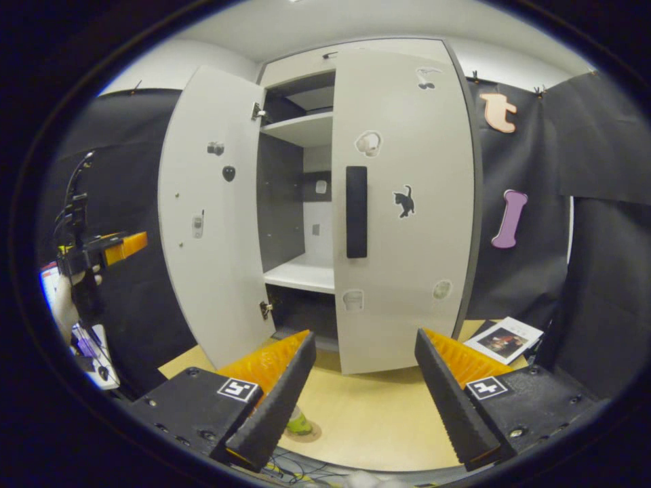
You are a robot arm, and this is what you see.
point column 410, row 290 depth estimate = 0.353 metres
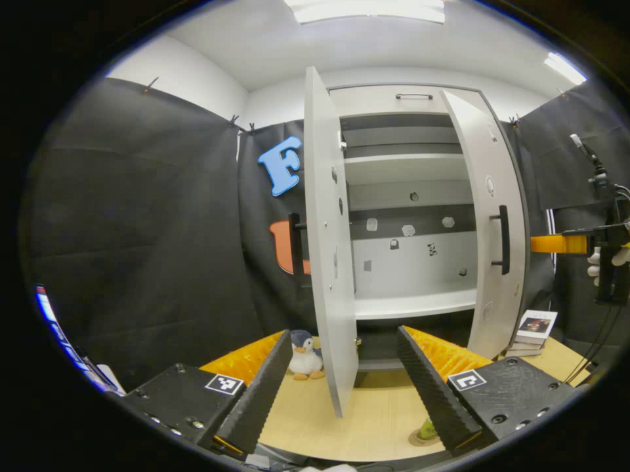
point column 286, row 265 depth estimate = 1.037 metres
